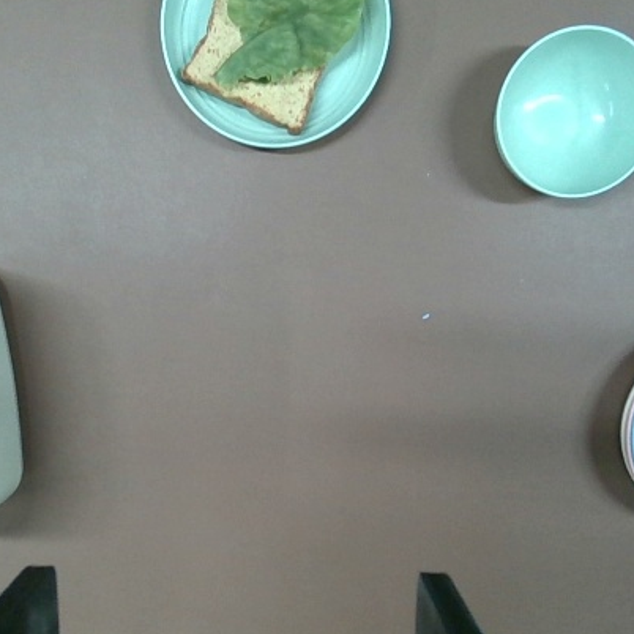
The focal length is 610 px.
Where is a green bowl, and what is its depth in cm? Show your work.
Location: (581, 100)
Opposite edges: (578, 26), (578, 196)
Apparent span = 196 - 26 = 170 px
True span ~ 13.5 cm
Distance = focal length * true span / apparent span = 610 * 13.5 / 170 = 48.4 cm
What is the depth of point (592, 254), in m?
0.572
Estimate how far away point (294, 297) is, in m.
0.592
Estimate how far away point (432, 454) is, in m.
0.617
